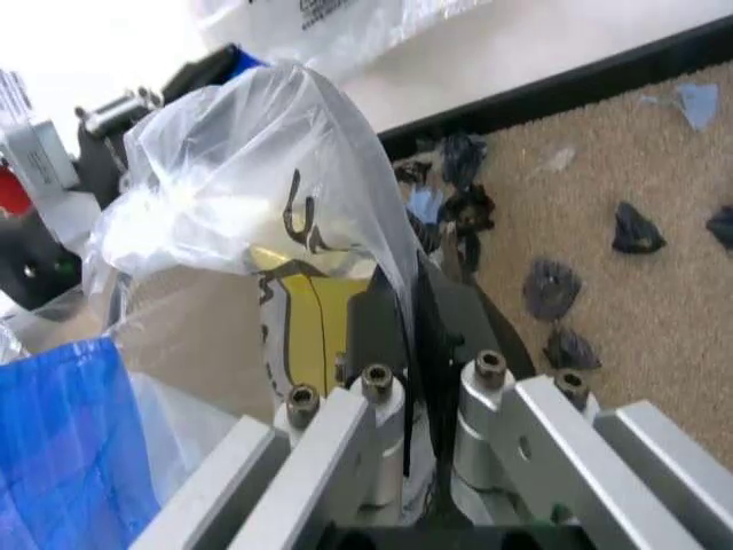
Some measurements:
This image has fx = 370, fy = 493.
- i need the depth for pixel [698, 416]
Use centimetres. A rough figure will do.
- I'd estimate 36 cm.
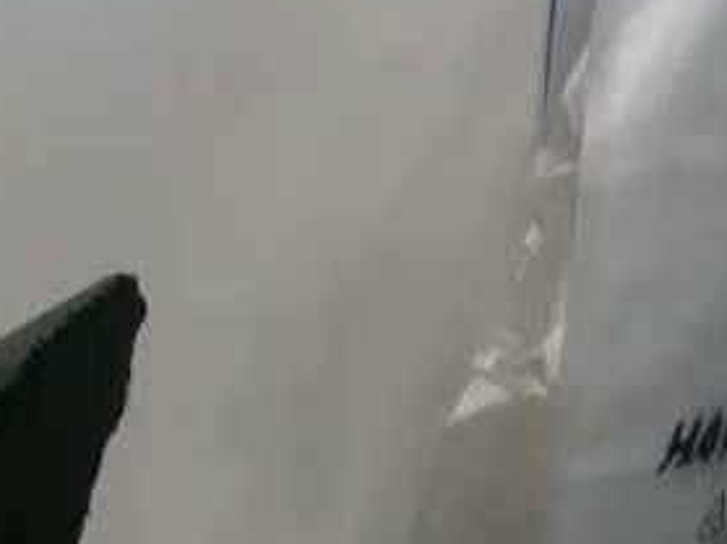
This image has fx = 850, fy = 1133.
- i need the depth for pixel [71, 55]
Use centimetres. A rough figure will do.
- I'd estimate 28 cm.
